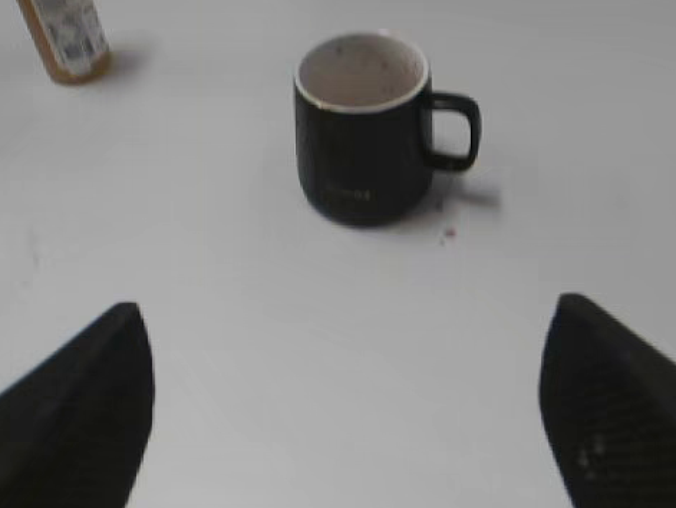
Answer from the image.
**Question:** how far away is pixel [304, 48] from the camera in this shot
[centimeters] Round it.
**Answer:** Roughly 57cm from the viewpoint.

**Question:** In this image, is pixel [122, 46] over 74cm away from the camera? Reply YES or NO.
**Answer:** NO.

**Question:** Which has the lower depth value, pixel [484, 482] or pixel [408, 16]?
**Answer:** Pixel [484, 482] is closer to the camera.

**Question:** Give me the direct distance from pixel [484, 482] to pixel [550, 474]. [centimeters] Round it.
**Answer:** Roughly 3cm.

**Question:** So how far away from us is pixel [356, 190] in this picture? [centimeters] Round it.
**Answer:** Roughly 42cm.

